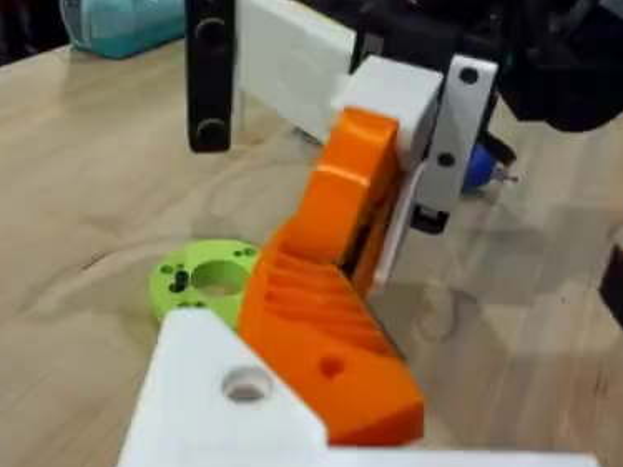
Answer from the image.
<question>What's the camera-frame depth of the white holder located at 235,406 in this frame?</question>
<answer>105 mm</answer>
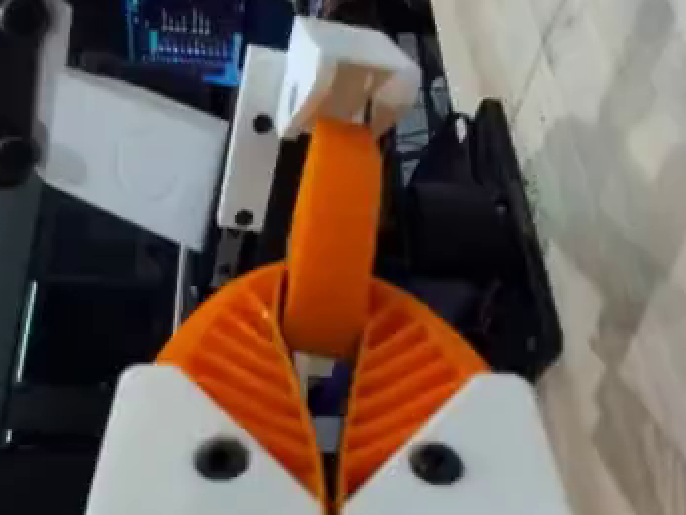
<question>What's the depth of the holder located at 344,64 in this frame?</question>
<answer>218 mm</answer>
